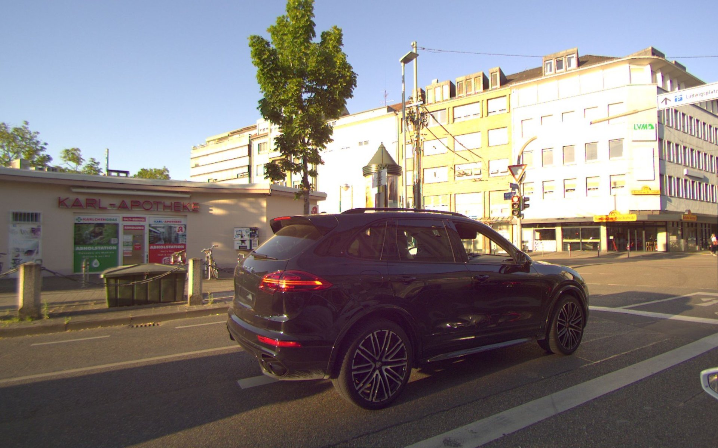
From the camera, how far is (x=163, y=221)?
17.1 metres

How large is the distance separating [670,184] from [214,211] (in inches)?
1547

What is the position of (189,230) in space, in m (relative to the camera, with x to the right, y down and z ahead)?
(-8.15, 0.19, 17.41)

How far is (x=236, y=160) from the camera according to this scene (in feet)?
202

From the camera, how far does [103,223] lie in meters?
15.8

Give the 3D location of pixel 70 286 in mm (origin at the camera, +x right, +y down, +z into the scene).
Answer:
(-8605, 1692, 10869)

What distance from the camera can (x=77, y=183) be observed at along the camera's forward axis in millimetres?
15251

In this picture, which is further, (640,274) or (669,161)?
(669,161)

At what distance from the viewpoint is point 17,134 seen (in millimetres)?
27175

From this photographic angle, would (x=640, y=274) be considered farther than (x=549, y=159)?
No

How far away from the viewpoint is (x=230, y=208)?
18062 mm

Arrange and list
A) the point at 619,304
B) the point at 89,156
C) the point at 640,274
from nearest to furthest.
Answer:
the point at 619,304, the point at 640,274, the point at 89,156

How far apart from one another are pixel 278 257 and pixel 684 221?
47625mm

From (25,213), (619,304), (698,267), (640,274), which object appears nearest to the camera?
(619,304)

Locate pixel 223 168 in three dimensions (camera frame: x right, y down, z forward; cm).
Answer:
(-2395, -974, 6367)

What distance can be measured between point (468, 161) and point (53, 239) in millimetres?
35791

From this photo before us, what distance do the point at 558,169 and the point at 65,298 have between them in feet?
123

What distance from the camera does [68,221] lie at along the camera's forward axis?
1512 cm

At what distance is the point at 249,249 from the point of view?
135 inches

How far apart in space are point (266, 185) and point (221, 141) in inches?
2037

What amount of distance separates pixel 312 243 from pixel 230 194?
53.3 feet

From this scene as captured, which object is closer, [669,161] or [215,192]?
[215,192]

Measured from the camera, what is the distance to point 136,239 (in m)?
16.4
